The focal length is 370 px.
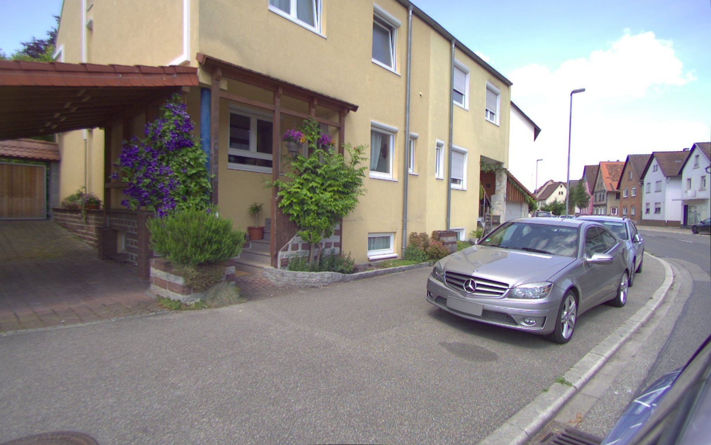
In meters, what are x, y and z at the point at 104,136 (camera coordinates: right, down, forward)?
(-5.59, -1.78, 8.36)

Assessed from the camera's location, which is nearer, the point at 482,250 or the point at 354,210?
the point at 482,250

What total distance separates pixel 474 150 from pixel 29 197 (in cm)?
1550

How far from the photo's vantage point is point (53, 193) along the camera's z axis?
1271 centimetres

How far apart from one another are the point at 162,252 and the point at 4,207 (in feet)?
36.3

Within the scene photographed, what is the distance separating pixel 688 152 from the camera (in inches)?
1850

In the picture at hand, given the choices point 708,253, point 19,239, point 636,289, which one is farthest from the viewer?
point 708,253

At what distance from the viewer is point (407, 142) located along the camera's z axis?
991 cm

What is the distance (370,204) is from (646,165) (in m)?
63.7

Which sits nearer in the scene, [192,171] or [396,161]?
[192,171]

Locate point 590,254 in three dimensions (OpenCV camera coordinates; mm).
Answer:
(3190, 459, 4887)

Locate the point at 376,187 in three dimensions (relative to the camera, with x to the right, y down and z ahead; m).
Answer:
(0.64, -0.75, 9.23)

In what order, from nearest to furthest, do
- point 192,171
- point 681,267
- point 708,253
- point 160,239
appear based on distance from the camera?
point 160,239
point 192,171
point 681,267
point 708,253

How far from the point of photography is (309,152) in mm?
7356

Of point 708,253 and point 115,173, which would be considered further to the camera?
point 708,253

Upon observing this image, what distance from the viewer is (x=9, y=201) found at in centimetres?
1206

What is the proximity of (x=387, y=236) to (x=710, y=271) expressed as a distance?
9086 mm

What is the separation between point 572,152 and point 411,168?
15.0m

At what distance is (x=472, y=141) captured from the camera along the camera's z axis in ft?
43.4

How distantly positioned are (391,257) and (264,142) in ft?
15.2

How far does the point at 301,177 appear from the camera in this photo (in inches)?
277

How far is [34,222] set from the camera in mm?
12300

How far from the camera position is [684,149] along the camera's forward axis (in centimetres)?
4756
